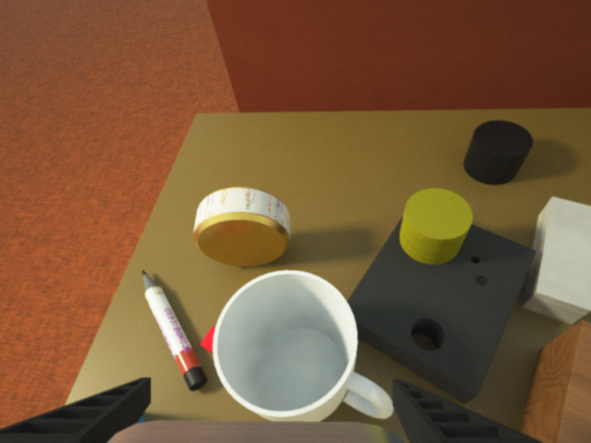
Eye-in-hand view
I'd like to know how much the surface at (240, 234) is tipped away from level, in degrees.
90
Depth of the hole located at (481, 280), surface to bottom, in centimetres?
0.3
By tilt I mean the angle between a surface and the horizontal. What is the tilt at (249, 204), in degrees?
20
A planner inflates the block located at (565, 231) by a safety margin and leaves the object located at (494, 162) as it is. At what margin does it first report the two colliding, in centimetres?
4.6
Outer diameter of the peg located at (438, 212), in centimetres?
5.0
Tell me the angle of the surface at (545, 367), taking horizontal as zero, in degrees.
90
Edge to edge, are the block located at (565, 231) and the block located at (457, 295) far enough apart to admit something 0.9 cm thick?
no
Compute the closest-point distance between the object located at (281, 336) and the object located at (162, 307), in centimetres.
3.7
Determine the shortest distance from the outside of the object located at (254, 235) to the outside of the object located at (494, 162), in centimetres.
20.0
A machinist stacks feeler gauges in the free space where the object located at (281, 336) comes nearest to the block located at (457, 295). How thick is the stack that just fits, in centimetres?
0.9
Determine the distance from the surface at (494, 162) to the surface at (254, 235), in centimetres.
24.5
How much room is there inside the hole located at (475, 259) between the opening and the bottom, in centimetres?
0.8
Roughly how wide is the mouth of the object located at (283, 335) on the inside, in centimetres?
8.2
